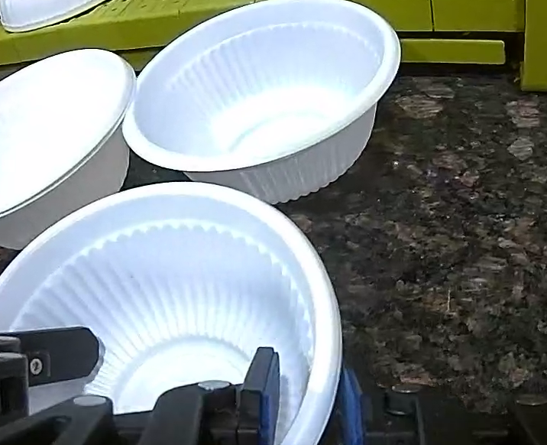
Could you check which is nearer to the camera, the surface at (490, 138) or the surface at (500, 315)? The surface at (490, 138) and the surface at (500, 315) differ in depth, and the closer of them is the surface at (500, 315).
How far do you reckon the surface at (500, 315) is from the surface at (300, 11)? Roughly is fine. The actual distance between the surface at (500, 315) and the surface at (300, 11) is close to 18 centimetres.
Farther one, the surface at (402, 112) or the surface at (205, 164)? Comparing how far the surface at (402, 112) and the surface at (205, 164) are from the camera, the farther is the surface at (402, 112).
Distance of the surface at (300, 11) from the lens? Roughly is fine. In camera coordinates, the surface at (300, 11) has a depth of 29 centimetres.
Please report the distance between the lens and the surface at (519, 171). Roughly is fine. The surface at (519, 171) sits 25 centimetres from the camera.
